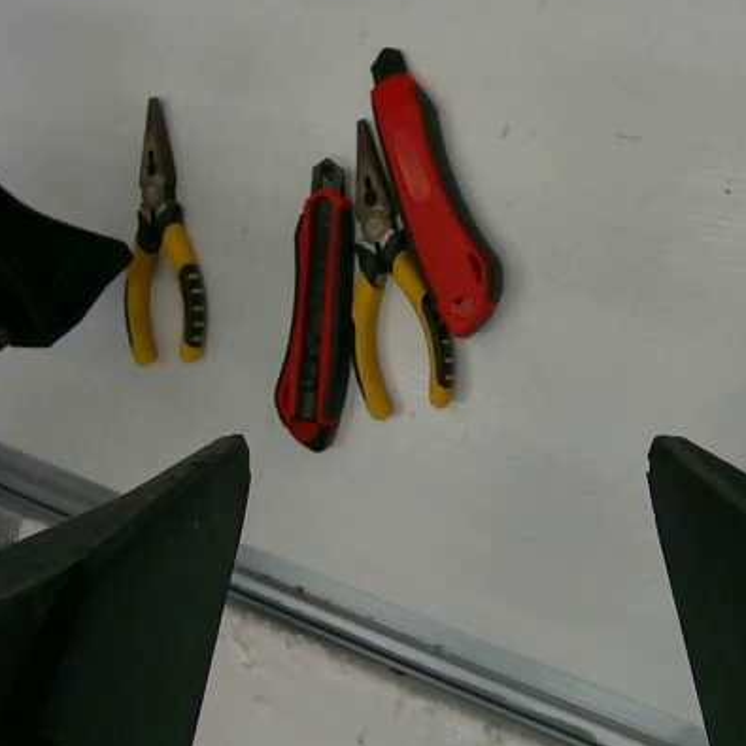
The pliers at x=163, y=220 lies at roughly 0.450 m from the camera.
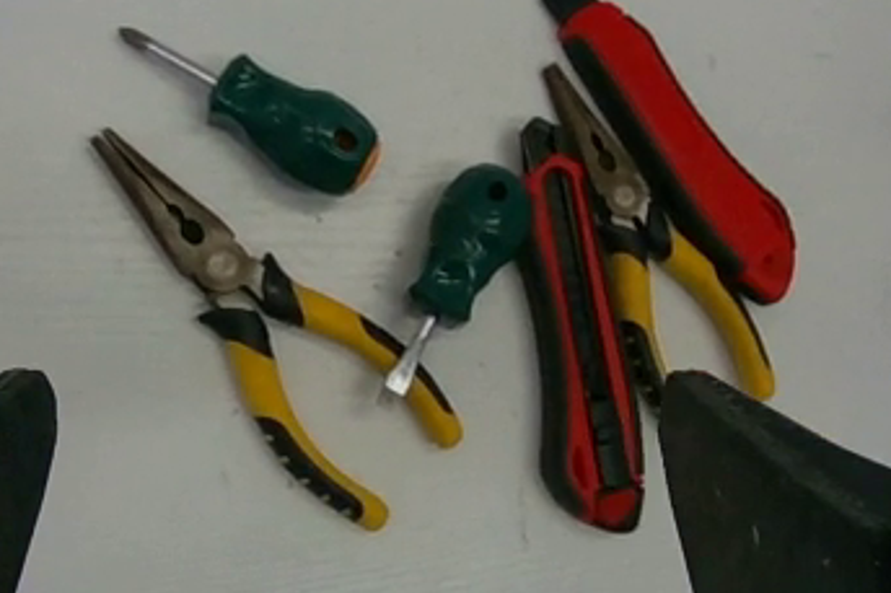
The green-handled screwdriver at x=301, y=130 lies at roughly 0.338 m from the camera.
